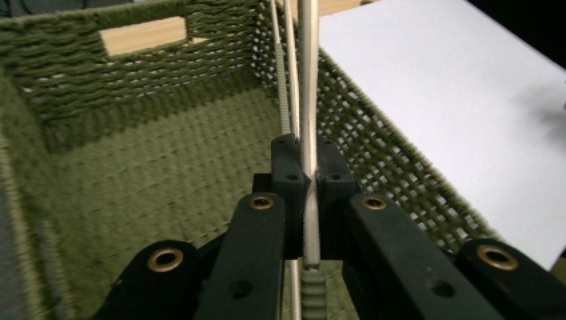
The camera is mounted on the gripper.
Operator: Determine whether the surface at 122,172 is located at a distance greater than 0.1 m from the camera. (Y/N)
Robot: Y
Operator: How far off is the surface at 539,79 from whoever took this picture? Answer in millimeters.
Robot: It's about 578 mm away.
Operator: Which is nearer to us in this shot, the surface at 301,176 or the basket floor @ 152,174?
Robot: The surface at 301,176 is closer.
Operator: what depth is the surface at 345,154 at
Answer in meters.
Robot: 0.305 m from the camera.
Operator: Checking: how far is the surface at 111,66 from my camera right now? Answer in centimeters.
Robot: Maybe 29.1 cm.
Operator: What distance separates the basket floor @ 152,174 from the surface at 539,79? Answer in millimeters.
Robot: Just about 731 mm.
